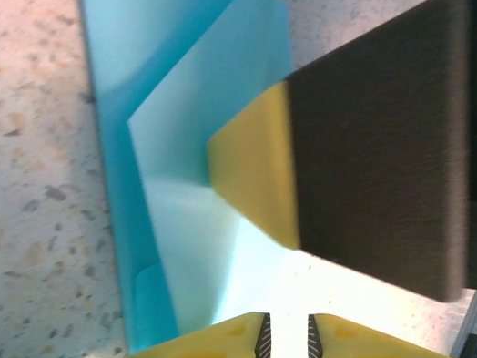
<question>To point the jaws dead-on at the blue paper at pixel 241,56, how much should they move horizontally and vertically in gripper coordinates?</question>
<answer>left 2.0 centimeters, then up 6.0 centimeters</answer>
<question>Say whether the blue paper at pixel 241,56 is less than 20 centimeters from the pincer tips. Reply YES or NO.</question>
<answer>YES</answer>
